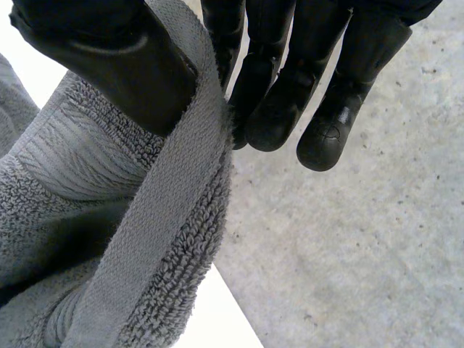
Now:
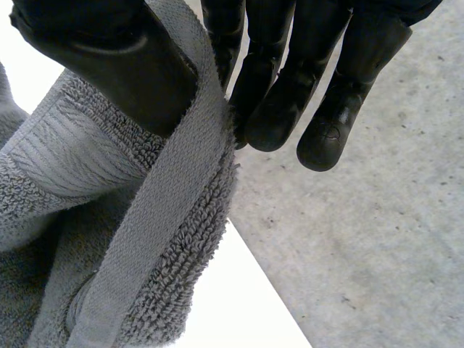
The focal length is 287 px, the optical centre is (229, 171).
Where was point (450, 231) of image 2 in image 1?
[406, 248]
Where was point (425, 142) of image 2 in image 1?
[384, 162]
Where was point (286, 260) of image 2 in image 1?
[251, 276]
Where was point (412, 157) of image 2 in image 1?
[372, 176]
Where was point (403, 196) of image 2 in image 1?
[363, 214]
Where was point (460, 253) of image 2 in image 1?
[415, 270]
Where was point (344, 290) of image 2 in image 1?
[307, 306]
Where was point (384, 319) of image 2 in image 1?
[344, 335]
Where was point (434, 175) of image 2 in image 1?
[392, 193]
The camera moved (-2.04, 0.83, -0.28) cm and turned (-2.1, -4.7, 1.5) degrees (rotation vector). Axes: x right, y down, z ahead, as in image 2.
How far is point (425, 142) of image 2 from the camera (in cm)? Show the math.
Match in image 1: (384, 162)
Lens distortion: small
Corrected for the turn = (384, 162) rotated by (2.1, 4.7, -1.5) degrees = (416, 146)
Parallax in x = 416 - 425 = -9 px, too small to triangulate
Depth by eye ~ 50.9 cm
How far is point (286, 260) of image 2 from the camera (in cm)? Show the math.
Match in image 1: (251, 276)
Lens distortion: small
Corrected for the turn = (251, 276) rotated by (2.1, 4.7, -1.5) degrees = (277, 264)
Parallax in x = 277 - 286 = -9 px, too small to triangulate
Depth by eye ~ 58.8 cm
